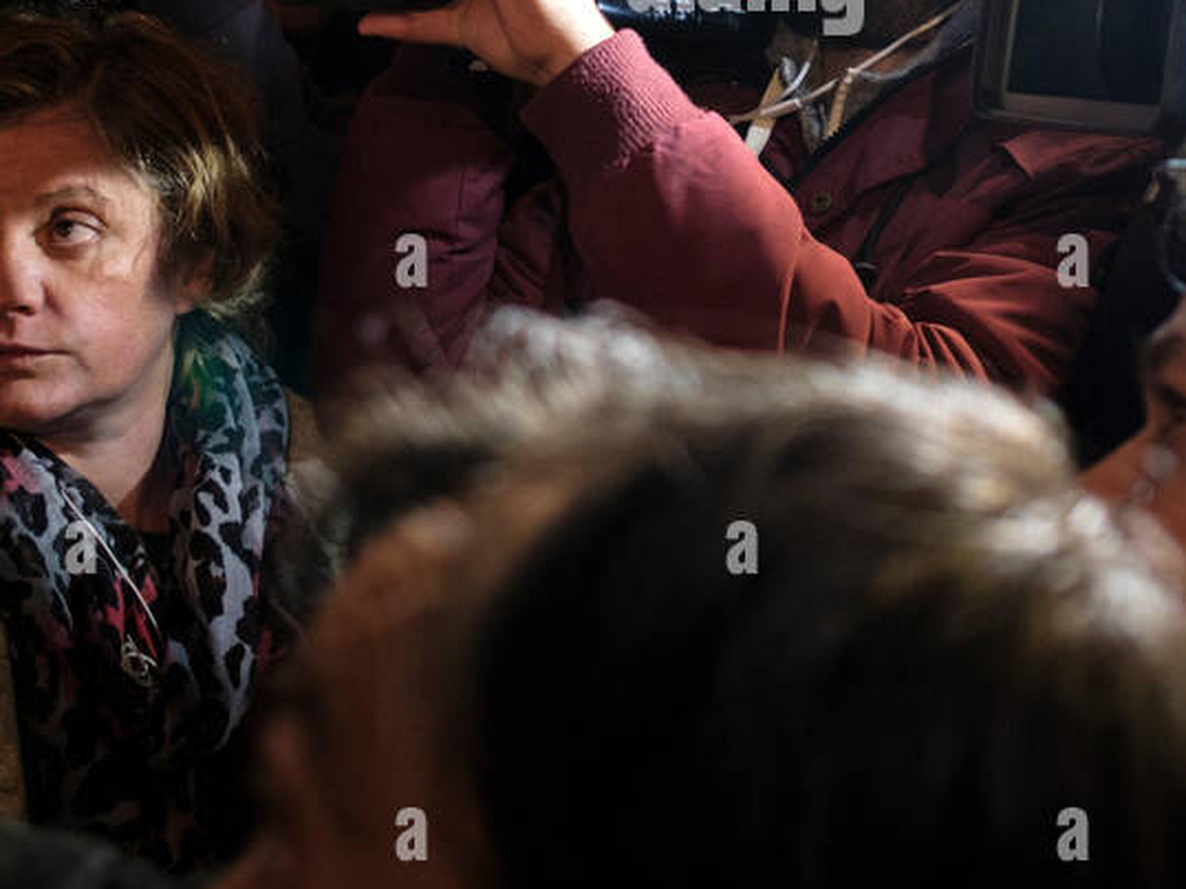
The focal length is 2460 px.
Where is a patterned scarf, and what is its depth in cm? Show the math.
Pixel: (133, 601)
Edges: (126, 848), (190, 314)
Size in the image = sqrt((190 - 126)**2 + (848 - 314)**2) = 538 px
Physical size ~ 32.2 cm
Depth = focal length * physical size / size in the image = 2460 * 32.2 / 538 = 147.2 cm
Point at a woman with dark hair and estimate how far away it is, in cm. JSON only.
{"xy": [7, 468], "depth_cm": 148.0}
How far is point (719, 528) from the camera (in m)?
0.795
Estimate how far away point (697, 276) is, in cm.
134.5
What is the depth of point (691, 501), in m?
0.802
